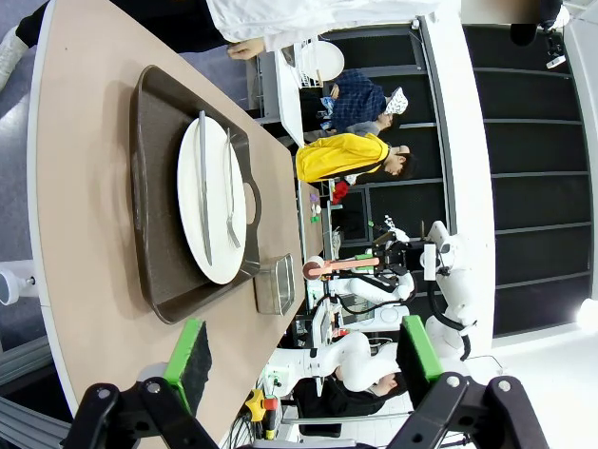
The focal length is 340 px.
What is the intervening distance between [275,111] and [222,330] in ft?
3.485

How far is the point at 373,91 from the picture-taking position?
291.4cm

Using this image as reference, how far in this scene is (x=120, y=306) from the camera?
0.979 feet

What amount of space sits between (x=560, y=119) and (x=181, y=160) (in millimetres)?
5449

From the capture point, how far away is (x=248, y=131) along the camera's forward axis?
0.789 meters

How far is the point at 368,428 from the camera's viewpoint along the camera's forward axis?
9.907 ft

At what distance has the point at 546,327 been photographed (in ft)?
13.282

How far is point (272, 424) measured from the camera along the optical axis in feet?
3.434

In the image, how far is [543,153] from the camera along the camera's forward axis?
3.967 m

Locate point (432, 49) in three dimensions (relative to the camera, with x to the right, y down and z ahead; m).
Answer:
(1.913, -2.519, 4.290)

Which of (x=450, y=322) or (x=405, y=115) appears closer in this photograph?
(x=450, y=322)

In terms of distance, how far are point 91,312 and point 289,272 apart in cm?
66.2

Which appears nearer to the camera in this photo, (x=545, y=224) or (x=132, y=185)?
(x=132, y=185)

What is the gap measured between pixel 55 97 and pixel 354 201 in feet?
15.757

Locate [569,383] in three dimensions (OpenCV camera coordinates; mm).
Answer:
(3117, 1814, 2771)

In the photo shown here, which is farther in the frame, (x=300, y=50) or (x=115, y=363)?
(x=300, y=50)

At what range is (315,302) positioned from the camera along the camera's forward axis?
2.374m
